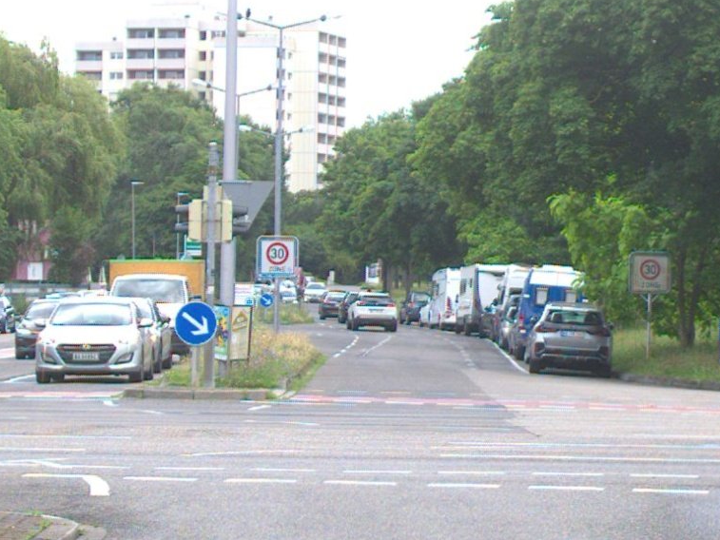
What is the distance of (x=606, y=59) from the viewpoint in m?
70.2

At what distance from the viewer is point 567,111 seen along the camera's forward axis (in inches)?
2646

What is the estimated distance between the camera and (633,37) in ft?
218

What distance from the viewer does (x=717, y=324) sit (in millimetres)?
79468

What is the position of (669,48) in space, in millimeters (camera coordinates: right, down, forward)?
(6180, -4402, 65243)

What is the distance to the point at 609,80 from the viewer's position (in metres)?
67.4

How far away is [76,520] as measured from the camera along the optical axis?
19163 millimetres

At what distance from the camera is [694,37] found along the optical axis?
213ft

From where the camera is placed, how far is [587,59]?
6691cm

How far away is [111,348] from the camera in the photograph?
54065 mm

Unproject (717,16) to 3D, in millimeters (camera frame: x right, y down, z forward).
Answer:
(7080, -4972, 64571)

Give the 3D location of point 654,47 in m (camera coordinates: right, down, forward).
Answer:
(5.97, -4.48, 66.13)
